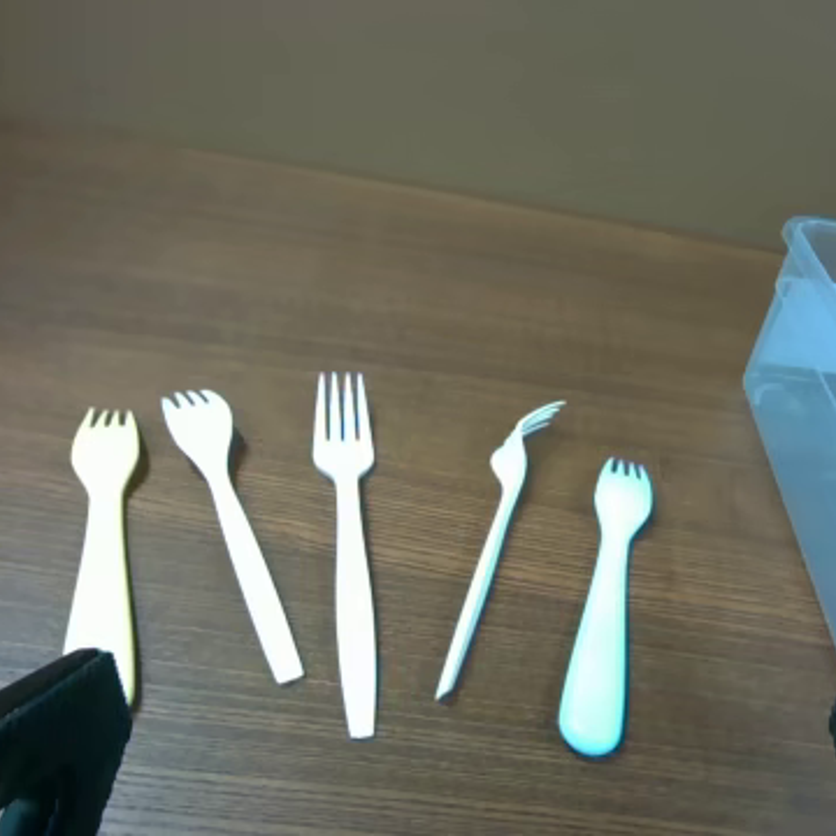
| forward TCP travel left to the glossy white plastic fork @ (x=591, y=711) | 118 millimeters |
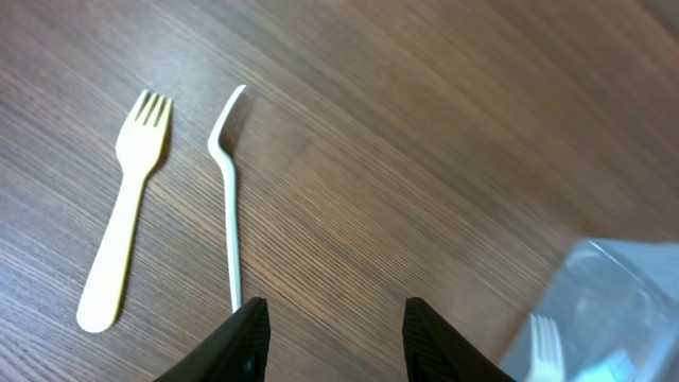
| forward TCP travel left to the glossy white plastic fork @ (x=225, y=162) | 150 millimeters |
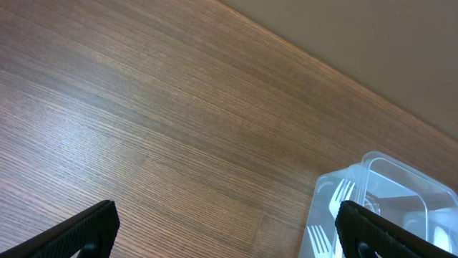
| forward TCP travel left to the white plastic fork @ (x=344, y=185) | 139 millimeters |
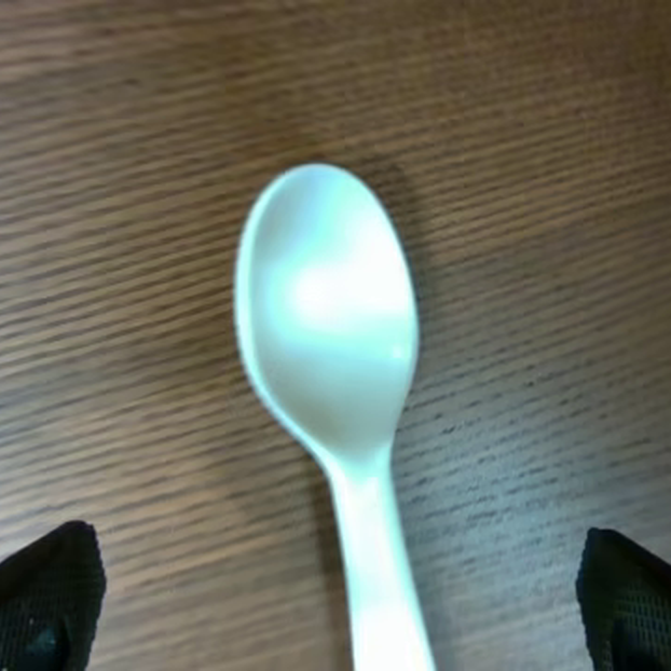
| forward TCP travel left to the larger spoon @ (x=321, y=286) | 27 millimeters |
